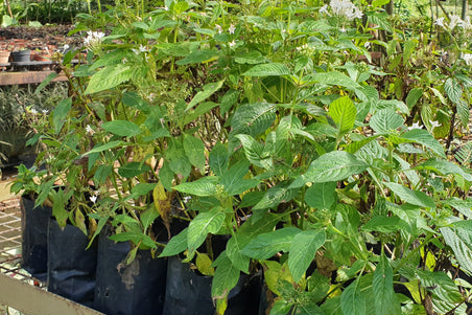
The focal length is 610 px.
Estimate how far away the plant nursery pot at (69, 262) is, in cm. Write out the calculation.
Opposite edges: (72, 225), (68, 299)
Actual size ~ 17.1 cm
Apparent size = sqrt((72 - 68)**2 + (299 - 225)**2) = 74 px
Depth = focal length * actual size / apparent size = 610 * 17.1 / 74 = 141.0 cm
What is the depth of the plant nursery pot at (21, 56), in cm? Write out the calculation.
Opposite edges: (10, 55), (30, 55)
Actual size ~ 16.0 cm
Apparent size = 30 - 10 = 20 px
Depth = focal length * actual size / apparent size = 610 * 16.0 / 20 = 488.0 cm
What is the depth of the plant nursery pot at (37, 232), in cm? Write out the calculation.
Opposite edges: (33, 199), (33, 277)
Actual size ~ 21.0 cm
Apparent size = 277 - 199 = 78 px
Depth = focal length * actual size / apparent size = 610 * 21.0 / 78 = 164.2 cm
